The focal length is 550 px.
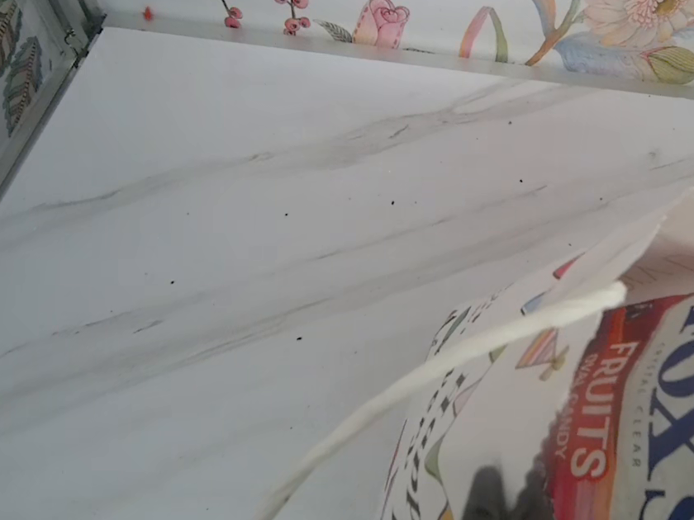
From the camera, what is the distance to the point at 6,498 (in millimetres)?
380

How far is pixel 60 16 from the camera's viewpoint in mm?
569

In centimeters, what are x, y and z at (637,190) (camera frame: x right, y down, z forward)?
(25.2, -5.5, 43.8)

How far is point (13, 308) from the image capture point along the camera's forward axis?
43.2 cm

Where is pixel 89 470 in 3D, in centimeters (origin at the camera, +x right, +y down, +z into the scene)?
(-13.4, 10.7, 38.2)

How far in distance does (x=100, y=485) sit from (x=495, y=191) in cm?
31.0

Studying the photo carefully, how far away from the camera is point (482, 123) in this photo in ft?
1.586

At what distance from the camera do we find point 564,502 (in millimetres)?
110

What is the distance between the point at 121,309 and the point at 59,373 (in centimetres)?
4.5

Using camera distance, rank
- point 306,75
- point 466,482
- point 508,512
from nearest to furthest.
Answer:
point 508,512
point 466,482
point 306,75

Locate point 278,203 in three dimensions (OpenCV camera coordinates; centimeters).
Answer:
(-4.7, -4.3, 45.8)

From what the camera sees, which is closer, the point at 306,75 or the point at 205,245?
the point at 205,245

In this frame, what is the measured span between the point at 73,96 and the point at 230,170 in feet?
0.483

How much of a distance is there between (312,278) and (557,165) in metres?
0.223

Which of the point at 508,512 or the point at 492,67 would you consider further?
the point at 492,67

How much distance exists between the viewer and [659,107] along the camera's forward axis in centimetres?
48.0

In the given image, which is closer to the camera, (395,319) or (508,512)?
(508,512)

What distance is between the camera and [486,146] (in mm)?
472

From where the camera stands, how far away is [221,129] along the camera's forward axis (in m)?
0.497

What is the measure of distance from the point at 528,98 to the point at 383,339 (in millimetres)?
258

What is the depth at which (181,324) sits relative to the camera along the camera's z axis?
0.418m

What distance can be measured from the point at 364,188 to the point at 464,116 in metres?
0.115

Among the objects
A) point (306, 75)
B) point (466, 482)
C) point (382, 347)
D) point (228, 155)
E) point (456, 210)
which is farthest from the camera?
point (306, 75)
